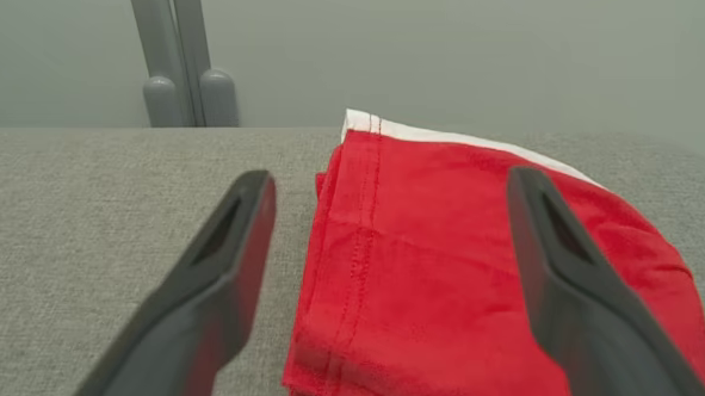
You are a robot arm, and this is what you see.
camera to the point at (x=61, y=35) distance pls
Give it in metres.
Depth: 0.615 m.
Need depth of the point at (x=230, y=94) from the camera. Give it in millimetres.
Around 679 mm.
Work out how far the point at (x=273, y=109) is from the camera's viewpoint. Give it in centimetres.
Roughly 69.4 cm from the viewpoint.
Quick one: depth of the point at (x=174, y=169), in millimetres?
It's 325 mm away.
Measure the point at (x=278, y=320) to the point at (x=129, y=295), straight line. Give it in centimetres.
Close to 6.4 cm.
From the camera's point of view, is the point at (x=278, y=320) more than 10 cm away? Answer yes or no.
Yes.
